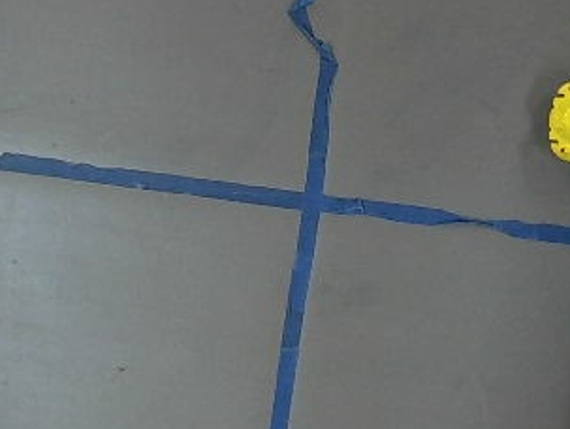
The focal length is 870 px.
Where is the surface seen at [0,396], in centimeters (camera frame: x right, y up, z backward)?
(-16.4, -10.5, -49.9)

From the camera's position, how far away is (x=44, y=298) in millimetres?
492

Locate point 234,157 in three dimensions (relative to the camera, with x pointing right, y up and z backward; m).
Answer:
(-0.028, 0.032, -0.483)

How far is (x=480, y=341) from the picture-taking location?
498 mm

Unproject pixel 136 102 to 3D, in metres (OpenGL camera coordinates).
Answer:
(-0.083, 0.062, -0.478)

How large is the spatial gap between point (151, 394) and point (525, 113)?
263 mm

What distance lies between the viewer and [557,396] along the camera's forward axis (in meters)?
0.502

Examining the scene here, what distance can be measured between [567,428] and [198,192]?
248mm

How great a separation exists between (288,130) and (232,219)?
59 millimetres

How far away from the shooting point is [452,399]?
1.647ft

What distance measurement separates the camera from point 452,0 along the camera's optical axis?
473mm

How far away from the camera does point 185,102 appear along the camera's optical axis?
47.8cm

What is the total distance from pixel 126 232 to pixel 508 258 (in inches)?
8.43

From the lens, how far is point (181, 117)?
47.9cm

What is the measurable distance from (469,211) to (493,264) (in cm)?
3.3

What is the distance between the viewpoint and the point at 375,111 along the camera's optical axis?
1.576 feet

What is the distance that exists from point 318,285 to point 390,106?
0.107 meters

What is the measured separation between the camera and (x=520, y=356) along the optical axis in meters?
0.499
